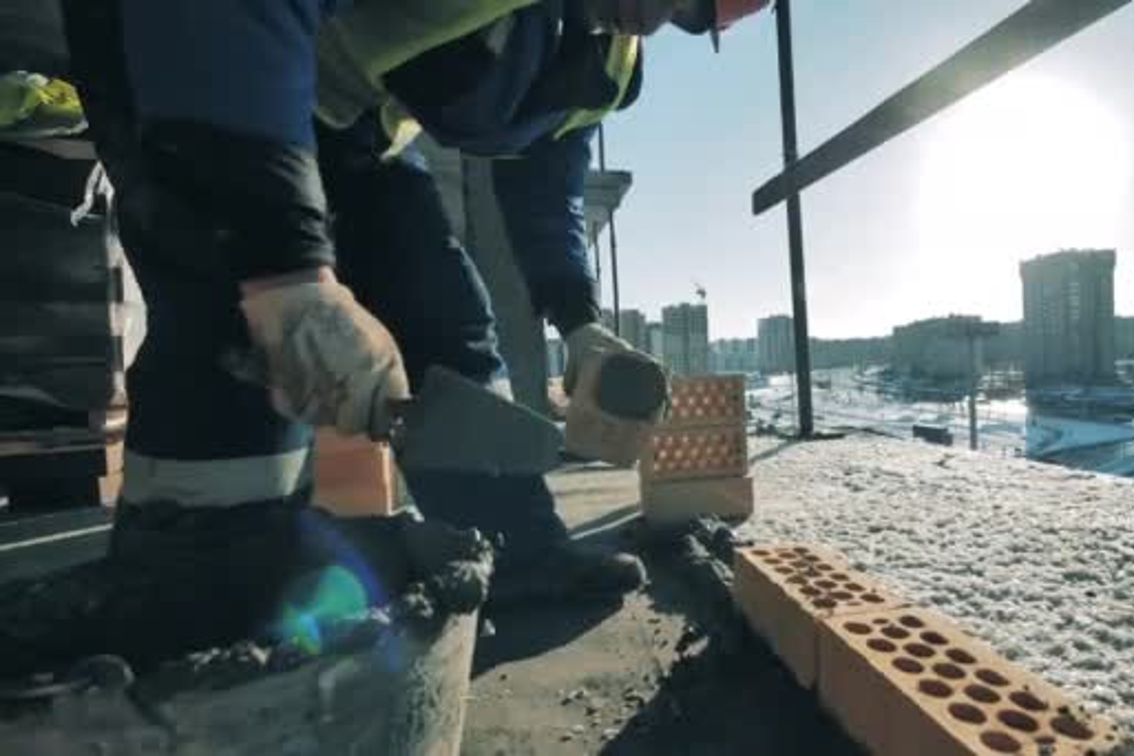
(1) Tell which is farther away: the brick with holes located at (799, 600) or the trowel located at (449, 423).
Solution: The brick with holes
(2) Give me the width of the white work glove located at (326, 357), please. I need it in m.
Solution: Around 0.102 m
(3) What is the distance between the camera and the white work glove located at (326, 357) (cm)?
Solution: Around 62.5 cm
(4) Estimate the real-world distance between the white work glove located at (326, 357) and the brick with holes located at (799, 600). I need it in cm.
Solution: Around 62.1 cm
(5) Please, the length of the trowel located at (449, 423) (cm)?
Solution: Around 27.8 cm
